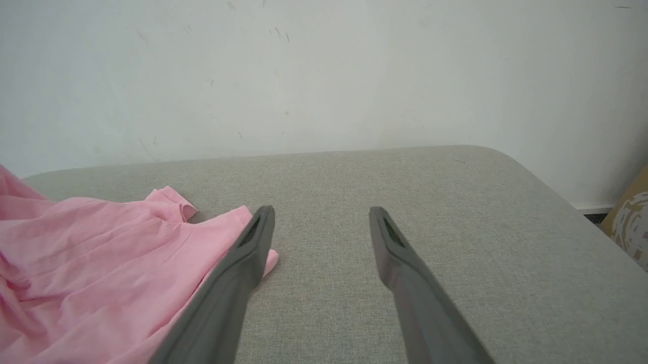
- whats closer to the camera the surface at (x=199, y=140) or the surface at (x=561, y=217)
- the surface at (x=561, y=217)
- whats closer to the camera the surface at (x=256, y=58) or the surface at (x=422, y=217)
- the surface at (x=422, y=217)
- whats closer to the camera the surface at (x=126, y=209) or the surface at (x=311, y=68)
- the surface at (x=126, y=209)
- How far off is the surface at (x=311, y=68) from the surface at (x=126, y=209)?
- approximately 412 mm
- How far into the scene is the surface at (x=426, y=217), counting from the camera?
- approximately 307 mm
